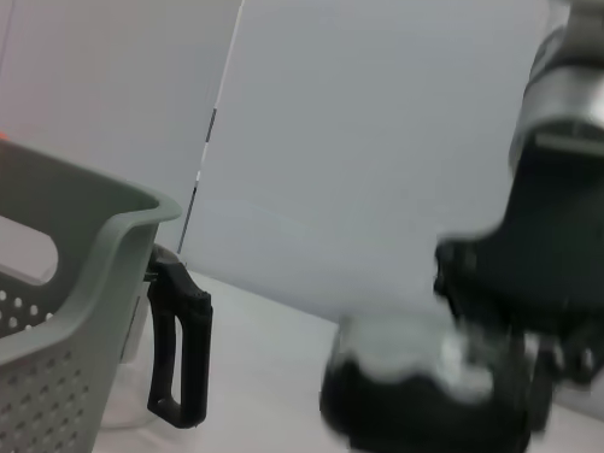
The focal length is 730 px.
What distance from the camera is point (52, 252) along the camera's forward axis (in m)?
0.682

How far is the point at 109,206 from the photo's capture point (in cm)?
33.5

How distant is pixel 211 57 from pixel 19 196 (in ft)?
1.691

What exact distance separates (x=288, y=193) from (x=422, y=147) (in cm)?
16.7

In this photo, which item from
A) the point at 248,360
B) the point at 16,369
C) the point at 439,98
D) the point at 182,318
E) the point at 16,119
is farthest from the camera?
the point at 439,98

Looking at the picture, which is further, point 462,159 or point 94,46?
point 462,159

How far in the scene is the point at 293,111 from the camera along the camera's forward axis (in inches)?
33.88

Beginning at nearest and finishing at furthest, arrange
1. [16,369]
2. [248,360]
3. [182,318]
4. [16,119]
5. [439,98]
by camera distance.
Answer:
[16,369] < [182,318] < [16,119] < [248,360] < [439,98]

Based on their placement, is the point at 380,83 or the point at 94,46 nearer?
the point at 94,46

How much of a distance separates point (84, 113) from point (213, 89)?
0.232 meters

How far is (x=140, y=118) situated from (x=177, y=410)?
361 mm

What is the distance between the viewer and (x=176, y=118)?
0.812 metres

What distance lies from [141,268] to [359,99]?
1.904 feet

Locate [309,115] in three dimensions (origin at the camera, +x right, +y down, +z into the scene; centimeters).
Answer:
(0.8, -13.0, 85.6)

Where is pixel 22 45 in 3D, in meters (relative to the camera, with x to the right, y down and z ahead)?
(-0.213, -0.139, 0.567)

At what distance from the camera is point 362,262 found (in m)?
0.859

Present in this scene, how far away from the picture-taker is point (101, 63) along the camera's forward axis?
0.662 m

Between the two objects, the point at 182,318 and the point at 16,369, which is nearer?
the point at 16,369

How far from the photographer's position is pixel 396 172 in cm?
83.7

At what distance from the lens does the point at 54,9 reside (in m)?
0.587

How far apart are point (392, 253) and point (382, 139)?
0.133 metres

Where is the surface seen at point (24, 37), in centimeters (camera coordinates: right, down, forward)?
(-21.1, -14.4, 56.8)

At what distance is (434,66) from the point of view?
0.813 m
